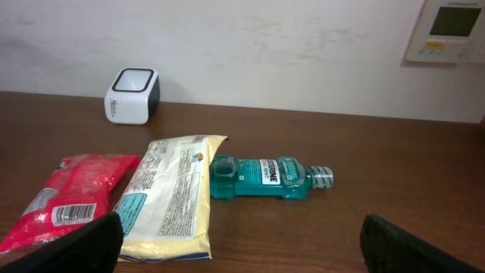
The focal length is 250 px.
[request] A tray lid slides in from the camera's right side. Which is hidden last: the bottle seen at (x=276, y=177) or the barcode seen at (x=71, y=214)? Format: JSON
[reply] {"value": "the barcode"}
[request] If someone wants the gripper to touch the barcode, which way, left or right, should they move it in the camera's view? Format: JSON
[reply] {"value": "left"}
